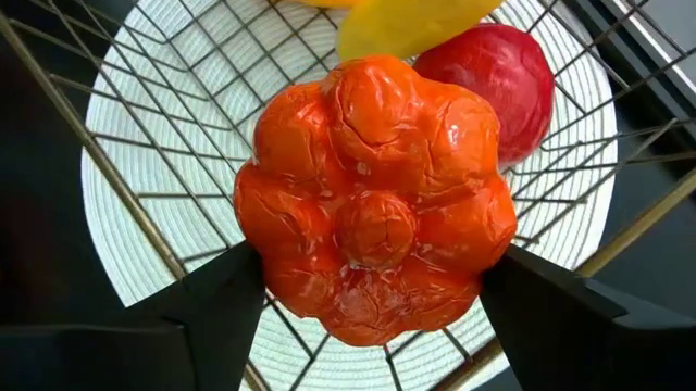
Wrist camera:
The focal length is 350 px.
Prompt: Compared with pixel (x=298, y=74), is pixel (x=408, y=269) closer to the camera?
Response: Yep

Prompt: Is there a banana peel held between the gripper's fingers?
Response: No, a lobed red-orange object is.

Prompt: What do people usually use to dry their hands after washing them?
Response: A towel.

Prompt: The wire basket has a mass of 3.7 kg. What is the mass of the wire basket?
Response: The wire basket has a mass of 3.7 kg.

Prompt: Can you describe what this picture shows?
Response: A gripper's dark fingers are around a shiny, lobed red-orange object above a wire basket, with a round red item and a yellow item nearby.

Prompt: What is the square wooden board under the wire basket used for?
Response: It's not a square wooden board; it's round and whitish.

